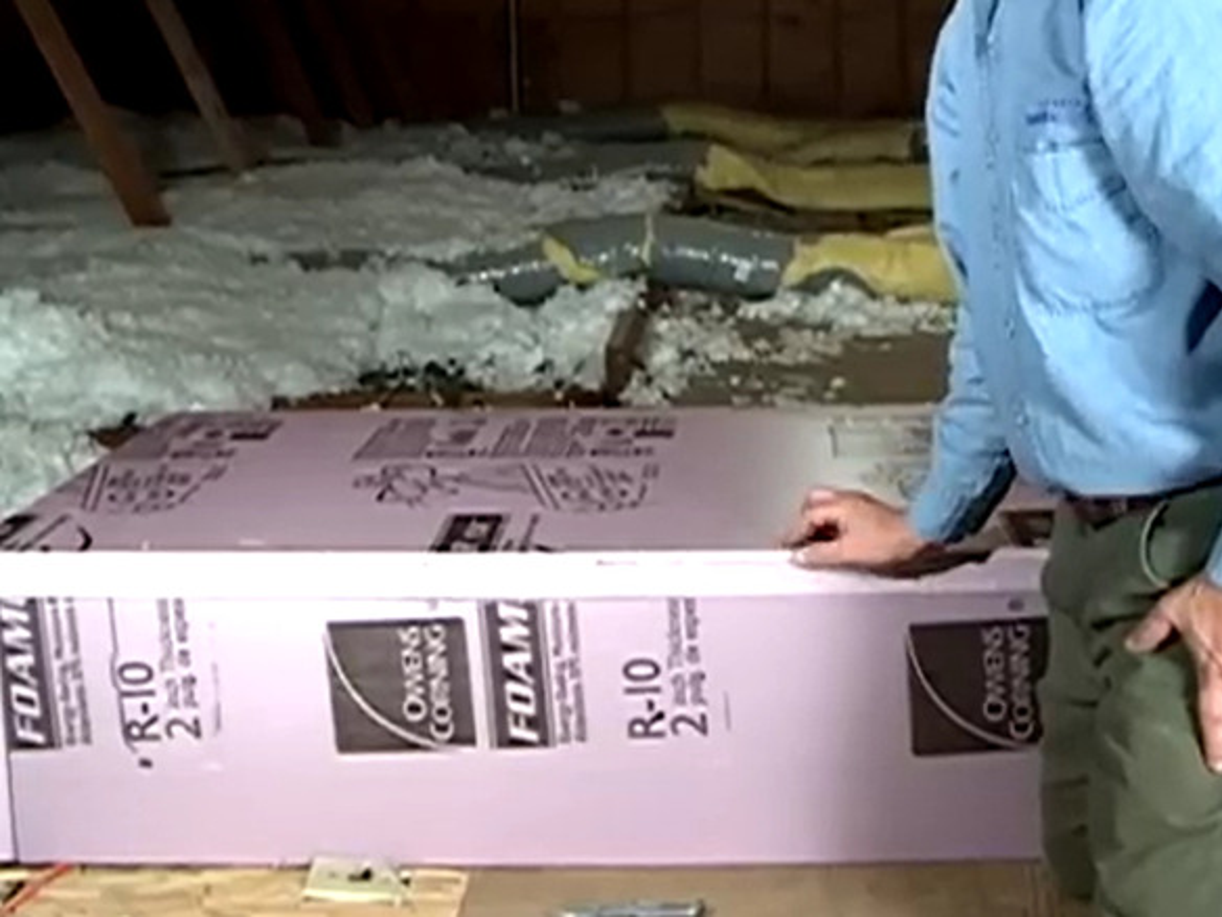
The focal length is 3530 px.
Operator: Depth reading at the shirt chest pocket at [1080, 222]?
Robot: Approximately 308 cm
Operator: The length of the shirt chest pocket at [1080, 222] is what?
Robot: Approximately 17 cm
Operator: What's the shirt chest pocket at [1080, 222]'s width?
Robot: Approximately 11 cm
